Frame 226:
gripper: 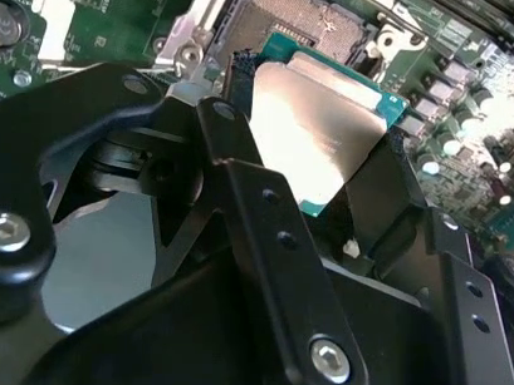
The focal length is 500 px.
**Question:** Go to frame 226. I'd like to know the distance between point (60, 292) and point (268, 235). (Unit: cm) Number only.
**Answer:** 13.8

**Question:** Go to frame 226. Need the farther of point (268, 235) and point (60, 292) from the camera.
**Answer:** point (60, 292)

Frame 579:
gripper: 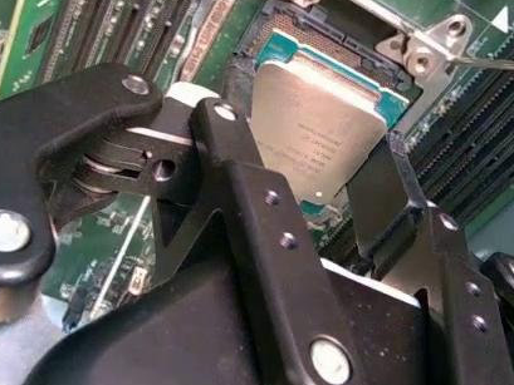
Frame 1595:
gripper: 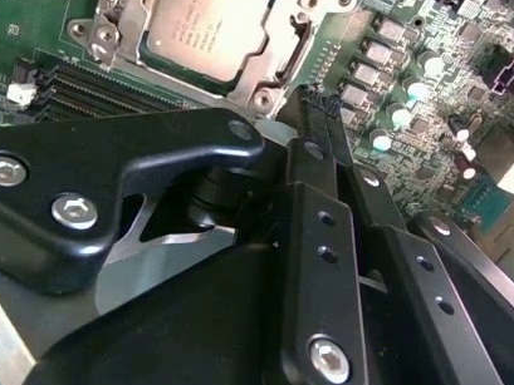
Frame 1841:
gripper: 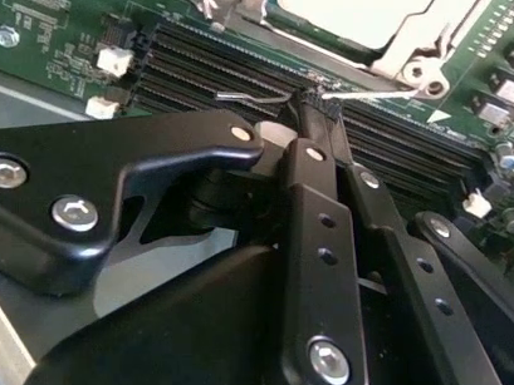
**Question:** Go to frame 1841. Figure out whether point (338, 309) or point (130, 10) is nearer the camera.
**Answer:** point (338, 309)

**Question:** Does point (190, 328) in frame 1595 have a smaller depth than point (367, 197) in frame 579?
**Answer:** yes

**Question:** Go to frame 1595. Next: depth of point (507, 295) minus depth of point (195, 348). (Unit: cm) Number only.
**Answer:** 3.5

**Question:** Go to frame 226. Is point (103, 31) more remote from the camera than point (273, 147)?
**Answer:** yes

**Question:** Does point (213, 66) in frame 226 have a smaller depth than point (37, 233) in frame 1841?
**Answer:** no

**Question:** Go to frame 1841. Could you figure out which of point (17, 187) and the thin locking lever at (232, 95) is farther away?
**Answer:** thin locking lever at (232, 95)

